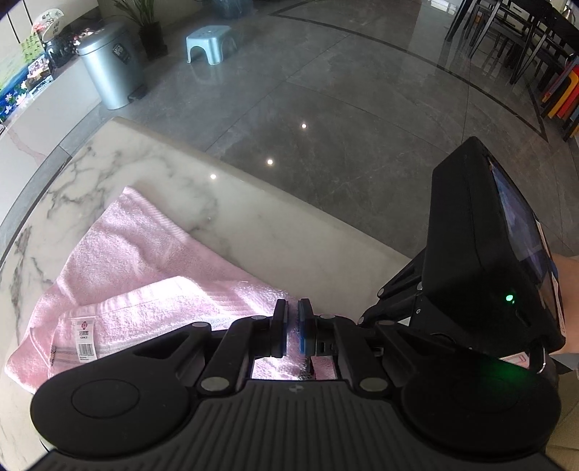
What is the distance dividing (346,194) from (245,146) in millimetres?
334

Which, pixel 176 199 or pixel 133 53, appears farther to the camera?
pixel 133 53

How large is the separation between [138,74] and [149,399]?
1.22 m

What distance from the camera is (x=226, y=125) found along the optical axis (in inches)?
31.12

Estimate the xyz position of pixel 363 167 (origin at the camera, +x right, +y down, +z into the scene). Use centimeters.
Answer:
(21.0, -25.5, 75.6)

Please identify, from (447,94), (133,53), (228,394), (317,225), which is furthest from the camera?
(447,94)

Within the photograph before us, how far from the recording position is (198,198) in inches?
11.12

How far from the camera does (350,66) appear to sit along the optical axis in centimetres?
97.8

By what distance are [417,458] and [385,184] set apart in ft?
2.57

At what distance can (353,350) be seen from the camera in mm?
77

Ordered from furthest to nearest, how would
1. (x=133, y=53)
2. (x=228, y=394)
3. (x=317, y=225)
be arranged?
1. (x=133, y=53)
2. (x=317, y=225)
3. (x=228, y=394)

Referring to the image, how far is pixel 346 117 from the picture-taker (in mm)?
834

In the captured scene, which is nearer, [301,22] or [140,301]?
[140,301]

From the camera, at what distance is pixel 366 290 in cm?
24.9

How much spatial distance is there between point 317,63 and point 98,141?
40.03 inches

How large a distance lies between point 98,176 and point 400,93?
1110 millimetres

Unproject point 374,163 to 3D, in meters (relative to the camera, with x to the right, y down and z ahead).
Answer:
(0.247, -0.273, 0.764)

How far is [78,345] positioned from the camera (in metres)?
0.20

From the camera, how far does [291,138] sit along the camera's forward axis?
2.564 feet

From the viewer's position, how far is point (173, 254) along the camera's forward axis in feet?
0.84

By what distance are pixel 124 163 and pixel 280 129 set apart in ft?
1.96

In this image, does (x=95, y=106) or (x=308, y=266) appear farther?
(x=95, y=106)

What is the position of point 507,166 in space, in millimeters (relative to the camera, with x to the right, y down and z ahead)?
(901, -367, 823)
